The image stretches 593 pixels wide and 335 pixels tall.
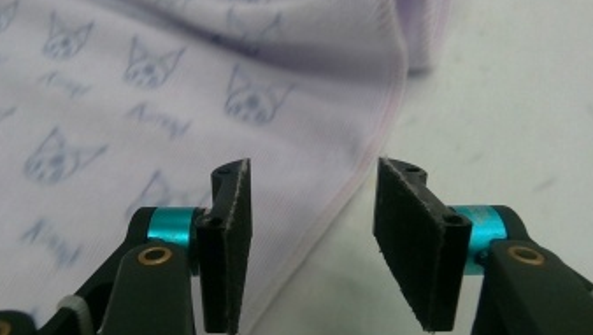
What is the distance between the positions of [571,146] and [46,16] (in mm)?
254

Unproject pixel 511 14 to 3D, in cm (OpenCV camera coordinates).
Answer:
(9.9, -7.0, 18.3)

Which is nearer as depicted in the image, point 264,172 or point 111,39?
point 264,172

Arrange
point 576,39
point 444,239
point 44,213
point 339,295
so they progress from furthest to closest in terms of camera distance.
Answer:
point 576,39, point 44,213, point 339,295, point 444,239

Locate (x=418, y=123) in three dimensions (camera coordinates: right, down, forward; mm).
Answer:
(46, -17, 149)

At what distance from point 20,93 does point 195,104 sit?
0.087 metres

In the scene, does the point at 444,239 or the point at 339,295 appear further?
the point at 339,295

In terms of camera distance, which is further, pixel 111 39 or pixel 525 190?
pixel 111 39

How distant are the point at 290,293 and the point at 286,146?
0.183 ft

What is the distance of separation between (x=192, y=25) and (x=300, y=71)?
0.196 feet

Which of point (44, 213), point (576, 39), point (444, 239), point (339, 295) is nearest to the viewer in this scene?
point (444, 239)

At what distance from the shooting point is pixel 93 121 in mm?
158

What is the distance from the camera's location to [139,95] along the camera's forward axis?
165 millimetres

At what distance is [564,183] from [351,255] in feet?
0.250

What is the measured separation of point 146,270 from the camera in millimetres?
63

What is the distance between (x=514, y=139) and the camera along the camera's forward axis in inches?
5.63

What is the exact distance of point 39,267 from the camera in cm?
12.2

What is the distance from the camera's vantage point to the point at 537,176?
134 mm

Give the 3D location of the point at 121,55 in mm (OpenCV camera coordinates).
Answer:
(-85, -54, 181)

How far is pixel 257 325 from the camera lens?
4.32 inches

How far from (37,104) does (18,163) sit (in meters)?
0.033

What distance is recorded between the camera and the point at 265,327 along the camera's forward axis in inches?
4.31

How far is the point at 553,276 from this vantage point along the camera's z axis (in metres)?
0.064
